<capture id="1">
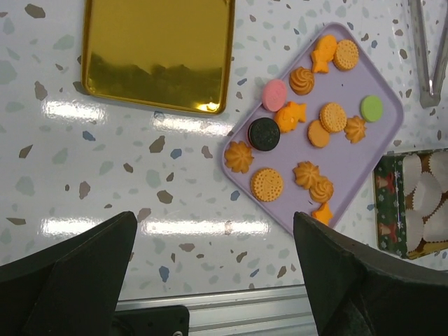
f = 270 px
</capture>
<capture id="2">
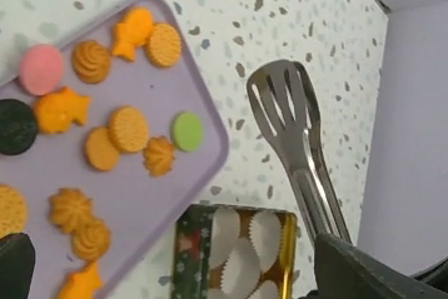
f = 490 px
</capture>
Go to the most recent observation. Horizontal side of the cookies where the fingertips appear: right
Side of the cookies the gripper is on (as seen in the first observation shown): left
